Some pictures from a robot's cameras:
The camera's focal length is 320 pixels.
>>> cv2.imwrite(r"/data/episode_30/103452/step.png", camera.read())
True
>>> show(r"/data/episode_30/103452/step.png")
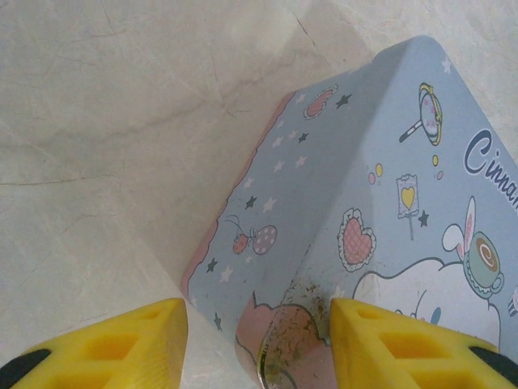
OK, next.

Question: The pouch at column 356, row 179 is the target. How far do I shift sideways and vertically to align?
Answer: right: 3.1 cm and up: 3.4 cm

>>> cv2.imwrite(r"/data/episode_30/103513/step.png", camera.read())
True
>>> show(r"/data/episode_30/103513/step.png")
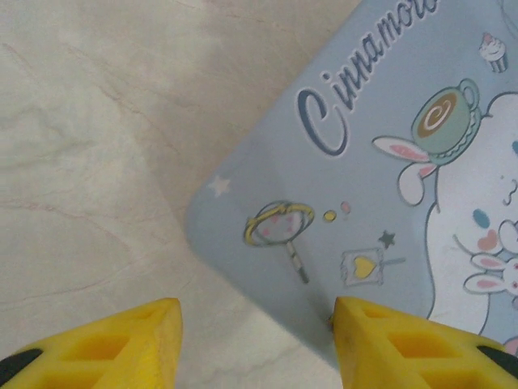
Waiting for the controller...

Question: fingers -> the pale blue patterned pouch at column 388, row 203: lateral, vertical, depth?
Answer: right: 4.3 cm, up: 2.5 cm and forward: 2.3 cm

